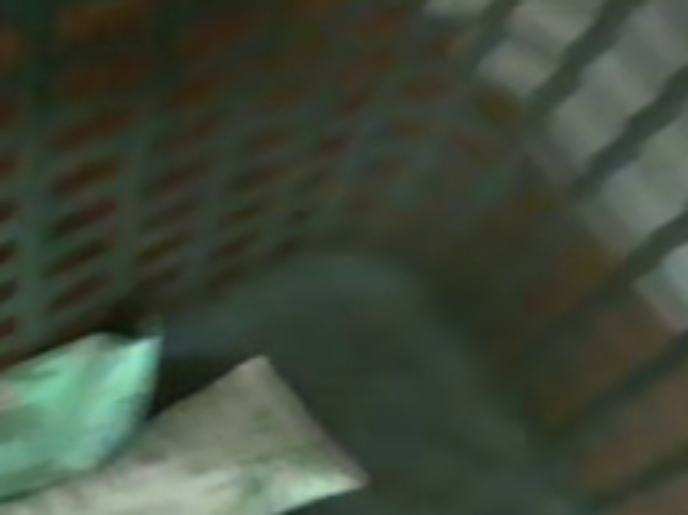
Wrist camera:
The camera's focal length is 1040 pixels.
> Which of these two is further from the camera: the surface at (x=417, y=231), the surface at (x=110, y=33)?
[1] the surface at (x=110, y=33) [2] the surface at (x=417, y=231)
2
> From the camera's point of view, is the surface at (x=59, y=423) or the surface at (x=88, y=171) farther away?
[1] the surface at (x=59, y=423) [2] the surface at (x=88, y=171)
1
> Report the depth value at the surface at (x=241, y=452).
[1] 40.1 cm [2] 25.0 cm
1
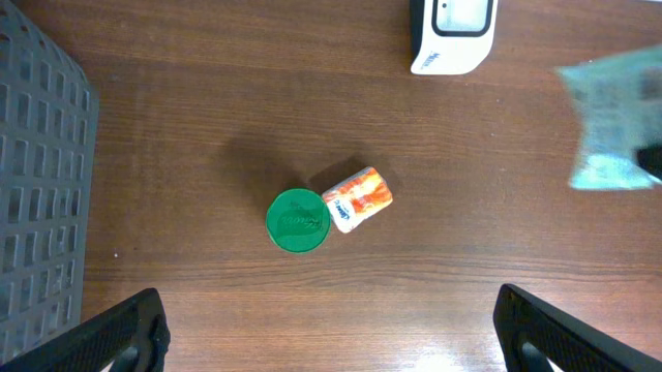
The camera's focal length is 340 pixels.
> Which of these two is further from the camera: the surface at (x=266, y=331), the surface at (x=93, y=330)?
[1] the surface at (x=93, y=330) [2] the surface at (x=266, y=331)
2
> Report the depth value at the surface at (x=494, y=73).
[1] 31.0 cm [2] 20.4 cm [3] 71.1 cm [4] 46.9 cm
4
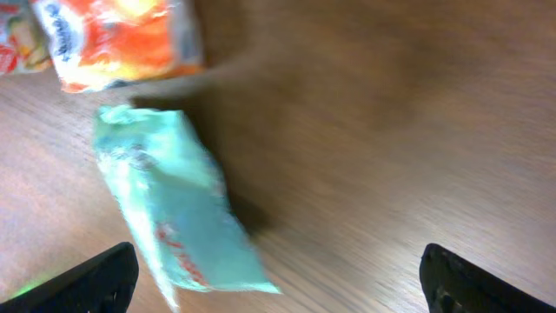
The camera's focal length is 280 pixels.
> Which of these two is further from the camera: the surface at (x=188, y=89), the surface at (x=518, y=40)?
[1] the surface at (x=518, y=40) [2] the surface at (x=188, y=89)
2
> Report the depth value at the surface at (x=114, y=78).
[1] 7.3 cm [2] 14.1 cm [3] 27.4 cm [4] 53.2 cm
2
